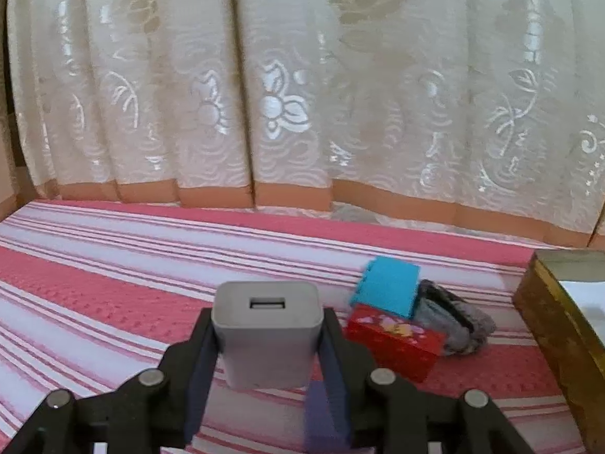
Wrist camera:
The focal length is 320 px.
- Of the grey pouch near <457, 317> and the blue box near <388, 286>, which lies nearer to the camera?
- The grey pouch.
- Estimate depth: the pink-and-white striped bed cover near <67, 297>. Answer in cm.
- 24.3 centimetres.
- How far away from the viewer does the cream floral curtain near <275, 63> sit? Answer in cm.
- 27.0 centimetres.
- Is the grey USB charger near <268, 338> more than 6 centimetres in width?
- No.
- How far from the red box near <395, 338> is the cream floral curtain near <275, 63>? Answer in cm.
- 25.4 centimetres.
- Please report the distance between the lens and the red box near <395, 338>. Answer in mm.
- 172 millimetres.
